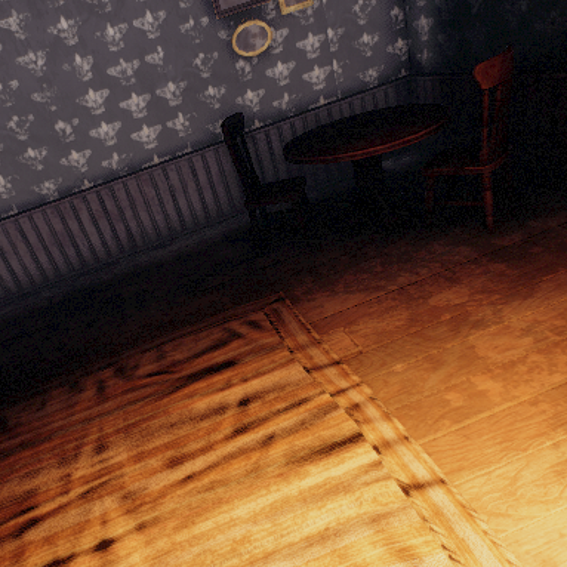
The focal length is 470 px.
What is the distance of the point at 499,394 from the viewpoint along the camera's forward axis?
7.98 ft

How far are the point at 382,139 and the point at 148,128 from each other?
2530 millimetres

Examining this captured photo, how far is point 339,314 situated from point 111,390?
1618mm

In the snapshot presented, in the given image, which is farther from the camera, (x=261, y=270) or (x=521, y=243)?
(x=261, y=270)

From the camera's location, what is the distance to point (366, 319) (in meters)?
3.21

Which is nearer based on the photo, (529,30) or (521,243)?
(521,243)

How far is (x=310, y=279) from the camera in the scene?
385 cm

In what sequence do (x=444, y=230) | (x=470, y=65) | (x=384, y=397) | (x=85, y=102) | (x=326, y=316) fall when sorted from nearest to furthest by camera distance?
1. (x=384, y=397)
2. (x=326, y=316)
3. (x=444, y=230)
4. (x=85, y=102)
5. (x=470, y=65)

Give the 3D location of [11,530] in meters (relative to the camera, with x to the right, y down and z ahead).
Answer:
(-1.36, 1.23, 2.17)

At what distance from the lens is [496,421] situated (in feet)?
7.54

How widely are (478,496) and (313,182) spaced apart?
4383mm

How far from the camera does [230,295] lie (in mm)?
3904

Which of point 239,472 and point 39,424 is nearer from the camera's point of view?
point 239,472

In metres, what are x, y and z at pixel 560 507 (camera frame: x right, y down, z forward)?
(1.00, 0.82, 1.90)

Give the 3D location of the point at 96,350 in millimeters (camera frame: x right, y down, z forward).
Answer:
(-1496, 530, 3594)

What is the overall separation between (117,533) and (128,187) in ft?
12.6

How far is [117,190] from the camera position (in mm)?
5018

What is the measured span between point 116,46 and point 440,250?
3613mm

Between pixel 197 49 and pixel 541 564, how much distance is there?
491 cm

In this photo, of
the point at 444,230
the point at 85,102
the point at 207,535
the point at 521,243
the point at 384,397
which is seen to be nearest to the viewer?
the point at 207,535

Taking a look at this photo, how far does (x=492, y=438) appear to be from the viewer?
2.22 metres

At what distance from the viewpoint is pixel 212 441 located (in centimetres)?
243

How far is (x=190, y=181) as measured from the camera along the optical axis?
5.28 meters
